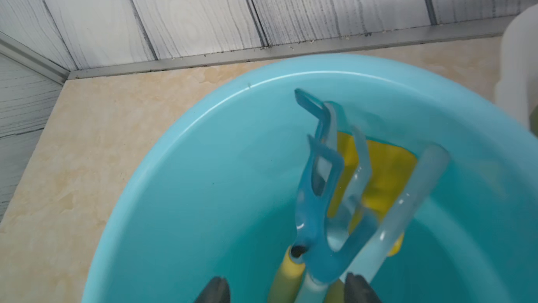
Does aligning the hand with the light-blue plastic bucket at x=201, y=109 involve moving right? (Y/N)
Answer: N
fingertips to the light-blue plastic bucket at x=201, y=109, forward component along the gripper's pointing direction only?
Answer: 75 millimetres
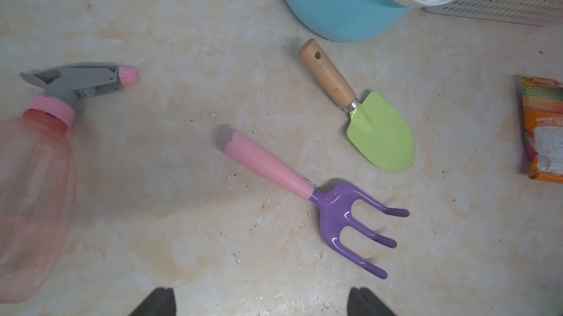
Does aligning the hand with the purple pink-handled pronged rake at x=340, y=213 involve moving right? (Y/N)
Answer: Y
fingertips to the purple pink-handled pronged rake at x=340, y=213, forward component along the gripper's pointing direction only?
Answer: 141 millimetres
